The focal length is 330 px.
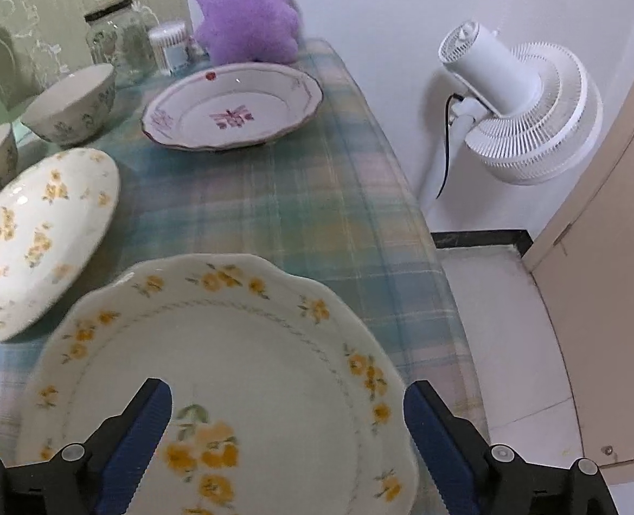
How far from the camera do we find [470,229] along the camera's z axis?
107.5 cm

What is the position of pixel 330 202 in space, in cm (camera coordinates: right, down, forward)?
(1.0, -4.2, 25.6)

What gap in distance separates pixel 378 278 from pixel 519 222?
43.10 inches

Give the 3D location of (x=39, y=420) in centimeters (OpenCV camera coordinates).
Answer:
(-15.5, 8.8, 12.2)

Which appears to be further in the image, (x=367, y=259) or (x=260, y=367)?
(x=367, y=259)

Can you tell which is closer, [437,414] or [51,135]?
[437,414]

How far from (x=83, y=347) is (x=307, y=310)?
5.32 inches

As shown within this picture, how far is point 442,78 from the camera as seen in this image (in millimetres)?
590

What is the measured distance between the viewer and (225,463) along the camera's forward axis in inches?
5.82

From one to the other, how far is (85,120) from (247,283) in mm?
286

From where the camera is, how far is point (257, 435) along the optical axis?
0.526 ft

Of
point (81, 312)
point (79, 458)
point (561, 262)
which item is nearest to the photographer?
point (79, 458)

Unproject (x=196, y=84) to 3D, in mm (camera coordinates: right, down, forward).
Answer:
(-132, -203, 329)

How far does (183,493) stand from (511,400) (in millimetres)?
1035

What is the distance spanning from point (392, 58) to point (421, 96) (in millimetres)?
114

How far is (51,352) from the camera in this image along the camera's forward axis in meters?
0.141

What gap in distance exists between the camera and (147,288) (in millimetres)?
176

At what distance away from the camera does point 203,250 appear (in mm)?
227

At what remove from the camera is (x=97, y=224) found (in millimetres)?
198

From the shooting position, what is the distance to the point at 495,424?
80.9 cm

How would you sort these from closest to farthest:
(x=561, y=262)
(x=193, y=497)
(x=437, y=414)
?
(x=437, y=414)
(x=193, y=497)
(x=561, y=262)

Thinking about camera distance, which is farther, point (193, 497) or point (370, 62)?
point (370, 62)

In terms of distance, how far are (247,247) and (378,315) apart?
100 mm
